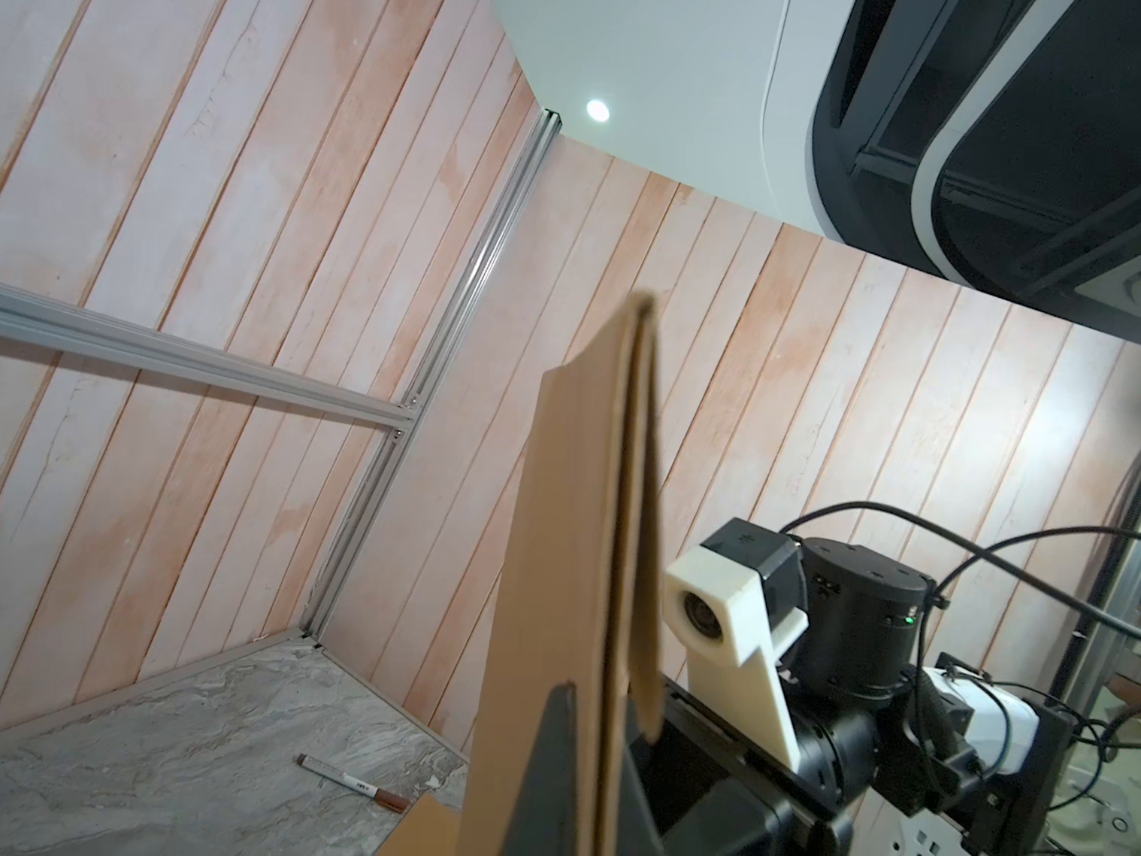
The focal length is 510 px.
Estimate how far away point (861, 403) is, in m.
0.78
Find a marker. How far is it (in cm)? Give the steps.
Location: (397, 804)
Endpoints: (296, 758), (407, 808)
Apparent size = sqrt((407 - 296)**2 + (808 - 758)**2) = 122 px
True size ~ 14.1 cm
Distance = focal length * true size / apparent size = 510 * 14.1 / 122 = 58.9 cm
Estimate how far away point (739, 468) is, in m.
0.80
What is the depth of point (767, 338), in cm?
82.0
